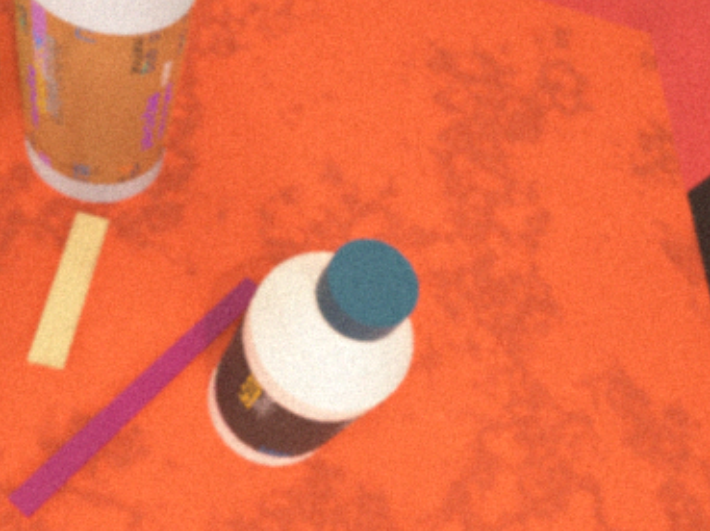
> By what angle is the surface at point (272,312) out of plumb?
34°
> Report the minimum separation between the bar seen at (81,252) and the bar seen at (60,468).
24 mm
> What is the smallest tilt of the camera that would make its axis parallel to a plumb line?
34°
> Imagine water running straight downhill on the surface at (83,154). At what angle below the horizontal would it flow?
90°
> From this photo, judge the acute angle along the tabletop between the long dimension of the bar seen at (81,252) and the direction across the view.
84°
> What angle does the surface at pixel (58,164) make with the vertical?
0°
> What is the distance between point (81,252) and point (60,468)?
96 mm
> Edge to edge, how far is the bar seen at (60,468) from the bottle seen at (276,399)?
8 mm
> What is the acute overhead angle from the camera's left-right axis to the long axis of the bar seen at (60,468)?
52°
